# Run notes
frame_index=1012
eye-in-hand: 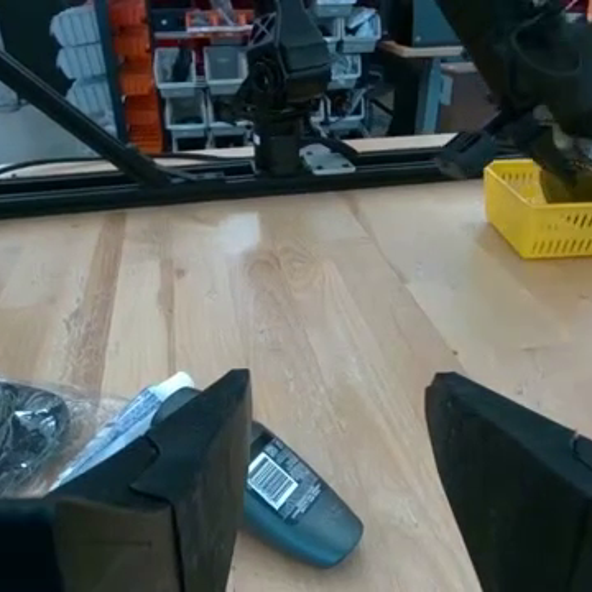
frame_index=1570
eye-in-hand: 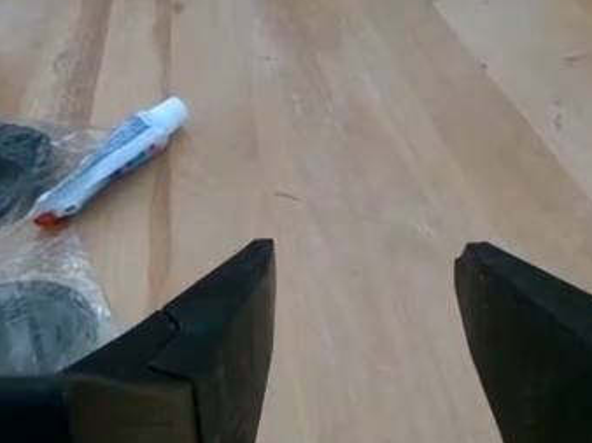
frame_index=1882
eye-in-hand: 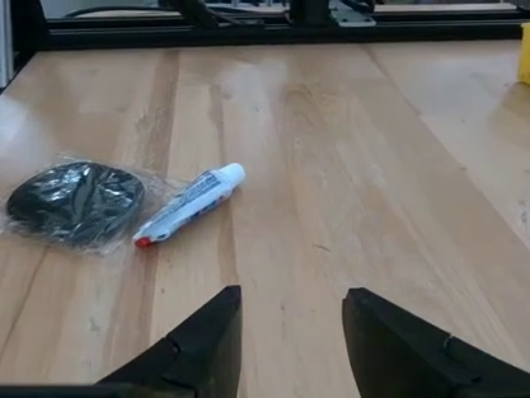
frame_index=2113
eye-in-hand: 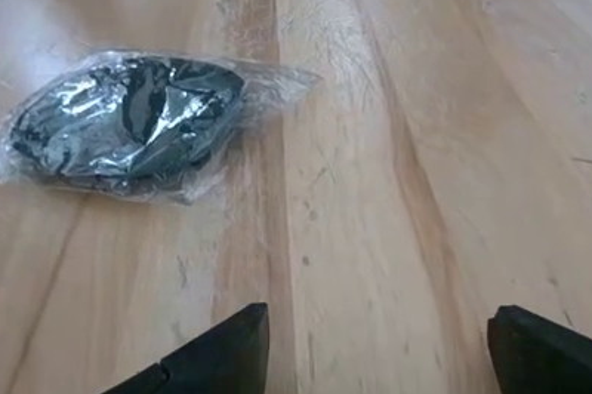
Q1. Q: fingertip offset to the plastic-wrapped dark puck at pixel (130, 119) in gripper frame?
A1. Left: 3.3 inches, then up: 1.4 inches, then forward: 3.4 inches

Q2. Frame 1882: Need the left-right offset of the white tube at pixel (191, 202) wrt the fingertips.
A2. Left: 1.9 inches

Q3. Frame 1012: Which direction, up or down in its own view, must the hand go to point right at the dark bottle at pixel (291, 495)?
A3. Down

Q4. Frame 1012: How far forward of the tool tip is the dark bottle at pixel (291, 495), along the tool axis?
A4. 3.8 inches

